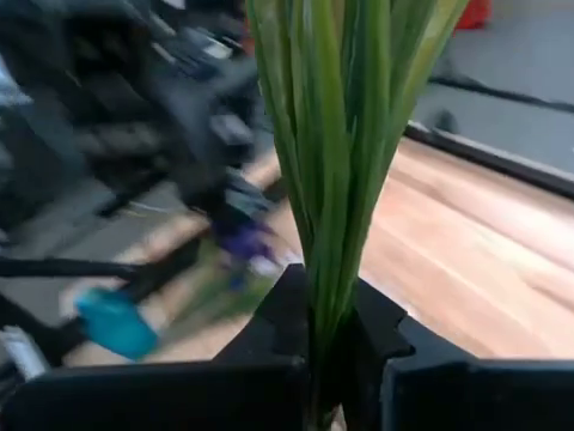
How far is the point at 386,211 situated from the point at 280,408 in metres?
0.60

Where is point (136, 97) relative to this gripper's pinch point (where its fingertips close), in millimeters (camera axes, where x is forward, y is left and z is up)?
(143, 109, 96)

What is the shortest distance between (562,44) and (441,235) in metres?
2.47

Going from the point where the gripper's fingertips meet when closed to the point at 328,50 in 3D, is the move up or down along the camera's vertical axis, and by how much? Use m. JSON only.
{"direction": "up", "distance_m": 0.047}

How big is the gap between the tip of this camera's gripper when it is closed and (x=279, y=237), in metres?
0.56

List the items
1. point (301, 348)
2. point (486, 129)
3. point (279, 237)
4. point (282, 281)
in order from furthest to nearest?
point (486, 129)
point (279, 237)
point (282, 281)
point (301, 348)

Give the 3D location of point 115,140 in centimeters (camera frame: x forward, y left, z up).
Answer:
(24.5, 10.8, 4.7)

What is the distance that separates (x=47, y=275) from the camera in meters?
0.60

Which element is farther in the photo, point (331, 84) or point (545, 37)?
point (545, 37)

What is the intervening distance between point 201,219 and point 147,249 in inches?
5.04

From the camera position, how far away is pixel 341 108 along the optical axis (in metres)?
0.07

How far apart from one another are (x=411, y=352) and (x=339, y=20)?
0.186 feet

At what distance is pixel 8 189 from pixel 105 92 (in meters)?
0.08

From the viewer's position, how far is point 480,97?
2.22 m

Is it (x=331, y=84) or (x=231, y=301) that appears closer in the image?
(x=331, y=84)

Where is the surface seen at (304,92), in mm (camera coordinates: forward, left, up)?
(72, -3, 23)

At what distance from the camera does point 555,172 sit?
1.711 feet

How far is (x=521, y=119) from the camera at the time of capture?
195.5 cm

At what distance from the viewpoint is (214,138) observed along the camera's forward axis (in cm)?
27.6

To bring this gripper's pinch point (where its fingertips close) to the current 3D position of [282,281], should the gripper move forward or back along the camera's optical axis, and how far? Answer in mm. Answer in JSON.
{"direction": "back", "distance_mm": 18}

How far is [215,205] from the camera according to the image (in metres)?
0.68

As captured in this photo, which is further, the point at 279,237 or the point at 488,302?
the point at 279,237

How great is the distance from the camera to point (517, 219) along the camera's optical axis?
508 mm

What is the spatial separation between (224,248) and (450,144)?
42.6cm

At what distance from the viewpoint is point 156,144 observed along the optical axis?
25.7cm

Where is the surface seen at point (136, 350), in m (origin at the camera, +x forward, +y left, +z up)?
(0.585, 0.227, -0.203)

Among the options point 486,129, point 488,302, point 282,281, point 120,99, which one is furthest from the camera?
point 486,129
